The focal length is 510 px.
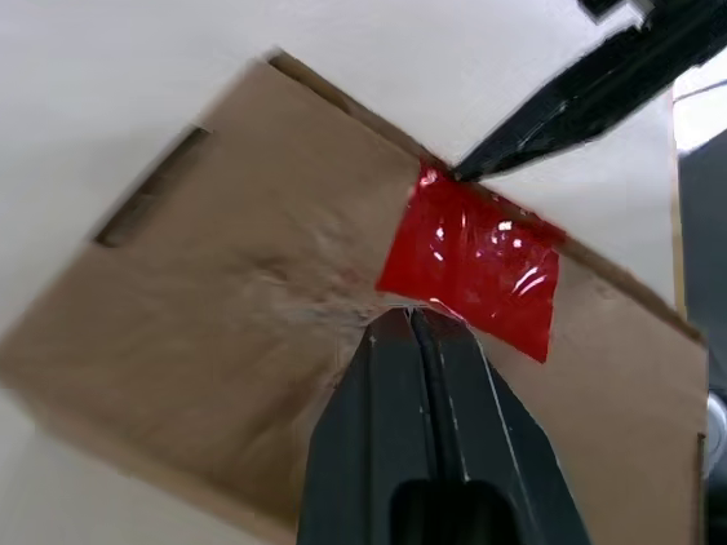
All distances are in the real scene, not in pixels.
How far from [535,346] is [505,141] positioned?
5.7 centimetres

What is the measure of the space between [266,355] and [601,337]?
8.6 cm

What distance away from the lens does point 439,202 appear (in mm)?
128

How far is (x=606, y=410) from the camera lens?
0.393 ft

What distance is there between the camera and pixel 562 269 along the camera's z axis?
133 mm

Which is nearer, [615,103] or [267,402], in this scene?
[267,402]

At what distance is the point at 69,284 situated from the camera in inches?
3.55

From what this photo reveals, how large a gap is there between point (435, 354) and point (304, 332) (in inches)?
1.33

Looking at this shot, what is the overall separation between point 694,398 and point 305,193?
11.4 cm

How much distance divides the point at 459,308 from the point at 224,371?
57 millimetres

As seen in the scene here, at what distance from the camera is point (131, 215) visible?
10.1 cm

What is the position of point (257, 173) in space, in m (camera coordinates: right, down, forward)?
(-0.024, -0.022, 0.117)

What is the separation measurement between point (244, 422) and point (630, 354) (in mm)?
99

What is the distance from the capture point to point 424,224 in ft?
0.411

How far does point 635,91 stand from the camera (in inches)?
5.10

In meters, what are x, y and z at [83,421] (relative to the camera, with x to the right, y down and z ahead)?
(-0.045, 0.024, 0.081)

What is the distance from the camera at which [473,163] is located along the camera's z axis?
0.141 m

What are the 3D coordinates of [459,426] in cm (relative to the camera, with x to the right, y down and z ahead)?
(1.2, 1.9, 6.1)

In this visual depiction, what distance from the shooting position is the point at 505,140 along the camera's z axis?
14.1 centimetres

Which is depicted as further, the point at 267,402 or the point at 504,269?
the point at 504,269
